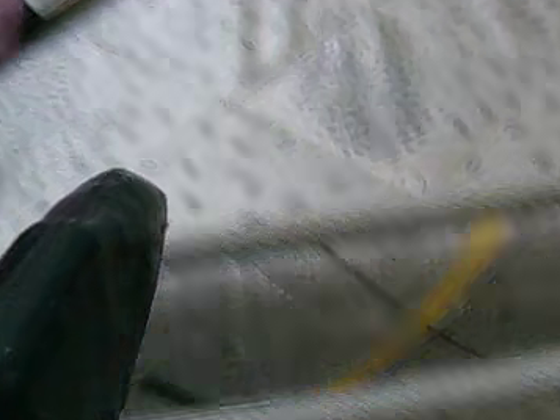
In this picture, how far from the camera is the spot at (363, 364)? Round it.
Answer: Approx. 10 in.
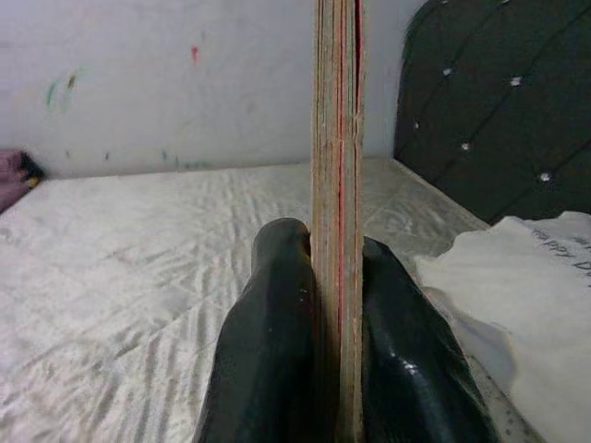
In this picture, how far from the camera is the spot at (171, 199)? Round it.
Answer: Approx. 43 in.
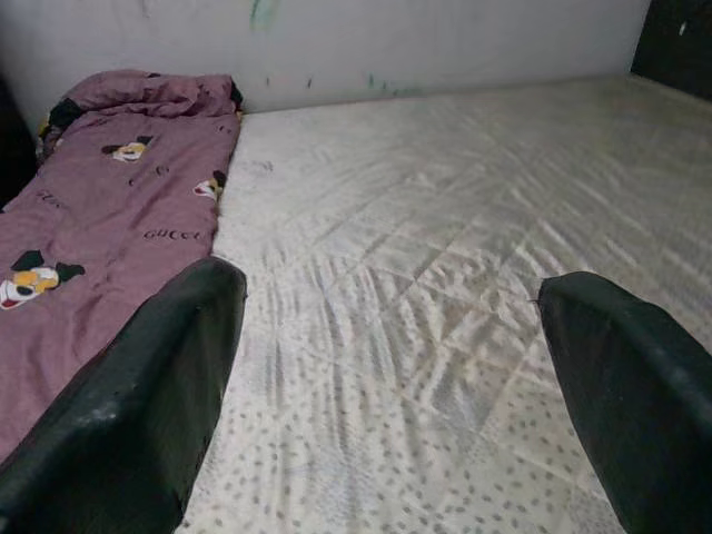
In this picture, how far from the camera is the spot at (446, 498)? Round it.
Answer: Approx. 17 in.
